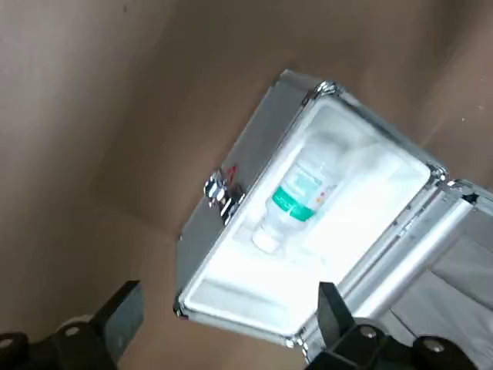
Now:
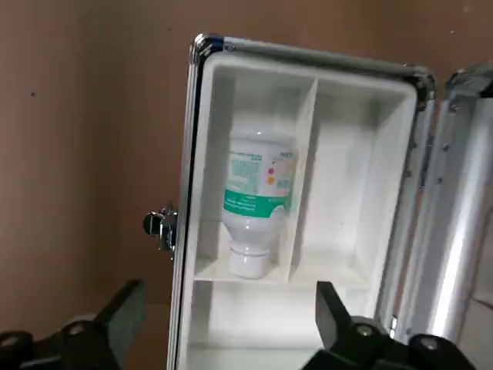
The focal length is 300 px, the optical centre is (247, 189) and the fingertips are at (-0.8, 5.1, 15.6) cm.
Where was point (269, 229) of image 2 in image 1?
[296, 227]
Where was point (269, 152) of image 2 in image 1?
[327, 181]
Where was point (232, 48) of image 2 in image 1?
[342, 99]
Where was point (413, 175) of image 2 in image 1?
[397, 225]
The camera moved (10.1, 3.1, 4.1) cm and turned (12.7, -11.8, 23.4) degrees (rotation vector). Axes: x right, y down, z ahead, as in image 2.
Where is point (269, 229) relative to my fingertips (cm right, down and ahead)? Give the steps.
Match in image 1: (296, 227)
Lens distortion: small
Without the rotation = (296, 227) rotated by (-12.7, 11.8, -23.4) degrees = (392, 261)
Disparity in x = 392 - 269 = 123 px
Pixels from centre = 392 - 247 = 145 px
Depth = (focal length * move right - pixels from centre * move ahead) / disparity = (300 * 10.1 - 145 * 4.1) / 123 = (3030 - 594.5) / 123 = 2435.5 / 123 = 19.8 cm
Right of the camera = (x - centre x) * depth / focal length = (269 - 247) * 19.8 / 300 = 1.5 cm
Down from the camera = (y - centre y) * depth / focal length = (229 - 189) * 19.8 / 300 = 2.6 cm
Offset = (right, down, depth) - fingertips = (1.5, 2.6, 19.8) - (-0.8, 5.1, 15.6) = (2.3, -2.5, 4.2) cm
Between the fingers? no
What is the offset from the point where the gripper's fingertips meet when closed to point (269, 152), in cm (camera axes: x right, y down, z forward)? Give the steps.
Match in image 1: (327, 181)
Lens distortion: small
Without the rotation = (327, 181) rotated by (-12.7, 11.8, -23.4) degrees = (400, 201)
Disparity in x = 400 - 269 = 131 px
Pixels from centre = 400 - 247 = 153 px
Depth = (focal length * move right - pixels from centre * move ahead) / disparity = (300 * 10.1 - 153 * 4.1) / 131 = (3030 - 627.3) / 131 = 2402.7 / 131 = 18.3 cm
Right of the camera = (x - centre x) * depth / focal length = (269 - 247) * 18.3 / 300 = 1.3 cm
Down from the camera = (y - centre y) * depth / focal length = (152 - 189) * 18.3 / 300 = -2.3 cm
Offset = (right, down, depth) - fingertips = (1.3, -2.3, 18.3) - (-0.8, 5.1, 15.6) = (2.1, -7.4, 2.7) cm
Between the fingers? no
